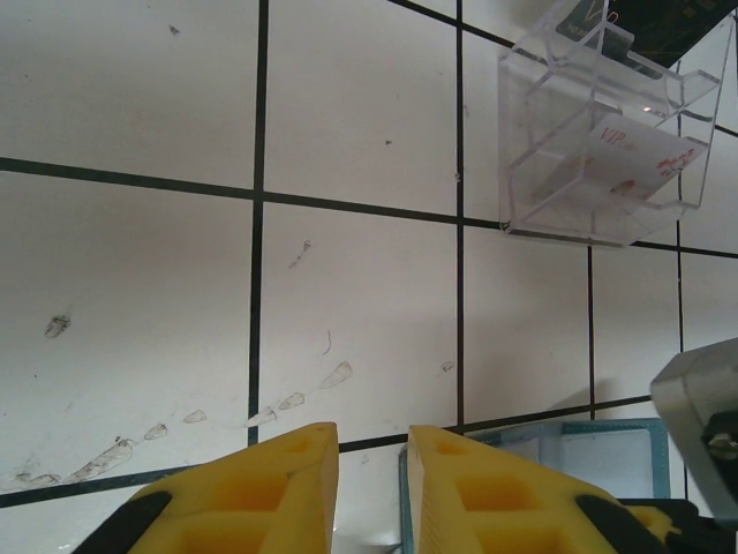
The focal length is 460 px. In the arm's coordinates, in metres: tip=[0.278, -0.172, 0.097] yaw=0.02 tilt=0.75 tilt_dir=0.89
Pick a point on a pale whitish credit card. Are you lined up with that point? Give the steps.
Pale whitish credit card: pixel (631, 158)
Spot straight below the gripper: (250, 388)
Offset right in the picture ≈ 0.180 m
Offset up in the picture ≈ 0.106 m
Picture right, in the arm's axes = (cos(yaw), sin(yaw)) = (cos(0.02), sin(0.02)) = (1.000, 0.020)
Picture up, in the arm's axes = (-sin(yaw), cos(yaw)) = (-0.020, 1.000)
Move = offset right * picture right + offset up * picture up = 0.180 * (1.000, 0.020) + 0.106 * (-0.020, 1.000) = (0.178, 0.110) m
New position = tip + move = (0.278, -0.172) + (0.178, 0.110) = (0.456, -0.062) m
Distance to move = sqrt(0.178^2 + 0.110^2) = 0.209 m
Lined up (within 0.02 m)? 0.209 >= 0.02, so no
